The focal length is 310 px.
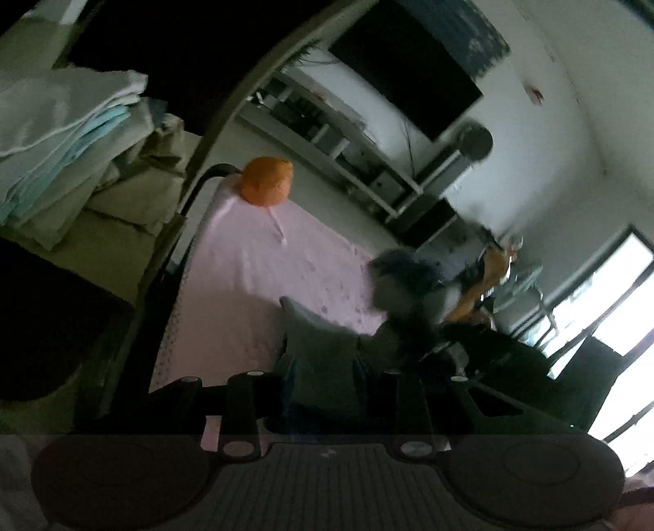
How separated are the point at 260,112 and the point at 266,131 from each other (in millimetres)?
180

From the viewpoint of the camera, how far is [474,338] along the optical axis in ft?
0.690

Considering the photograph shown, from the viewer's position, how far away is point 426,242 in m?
2.502

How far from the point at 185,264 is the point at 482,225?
3.143m

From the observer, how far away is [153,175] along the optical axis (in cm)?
26.5

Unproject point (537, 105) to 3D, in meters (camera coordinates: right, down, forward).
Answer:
(1.986, -1.743, 1.972)

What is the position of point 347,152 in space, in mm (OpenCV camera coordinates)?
(149, -1128, 2351)

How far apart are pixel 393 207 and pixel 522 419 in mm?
2599

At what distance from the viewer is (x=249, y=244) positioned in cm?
43.1

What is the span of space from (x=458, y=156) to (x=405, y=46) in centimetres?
104.8

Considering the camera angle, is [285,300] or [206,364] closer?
[206,364]

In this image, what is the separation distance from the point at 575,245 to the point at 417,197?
1.903m

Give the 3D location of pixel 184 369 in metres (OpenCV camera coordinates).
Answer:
(-0.129, 0.073, 0.241)

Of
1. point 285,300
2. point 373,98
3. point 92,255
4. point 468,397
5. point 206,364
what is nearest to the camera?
point 468,397

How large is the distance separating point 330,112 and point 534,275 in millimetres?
1964

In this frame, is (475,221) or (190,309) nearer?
(190,309)

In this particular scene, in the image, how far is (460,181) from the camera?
2.505 meters

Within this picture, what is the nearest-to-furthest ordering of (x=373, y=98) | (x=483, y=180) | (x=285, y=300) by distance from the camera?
(x=285, y=300)
(x=373, y=98)
(x=483, y=180)

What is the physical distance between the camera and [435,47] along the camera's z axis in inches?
68.14

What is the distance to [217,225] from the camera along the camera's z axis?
40.5cm

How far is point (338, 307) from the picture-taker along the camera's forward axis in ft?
1.588

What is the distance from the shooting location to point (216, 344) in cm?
28.2

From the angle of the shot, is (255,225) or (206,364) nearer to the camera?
(206,364)
